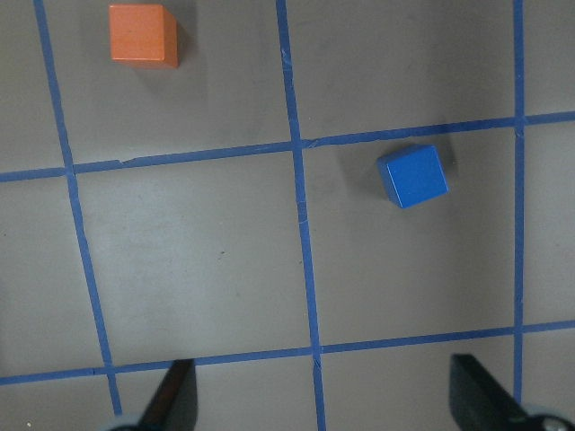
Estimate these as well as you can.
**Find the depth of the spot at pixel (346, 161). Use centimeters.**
44.7

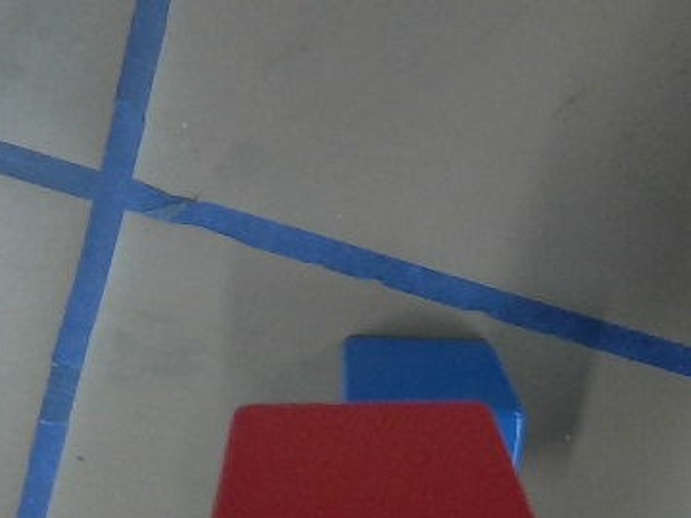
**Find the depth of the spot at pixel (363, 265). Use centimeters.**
28.1

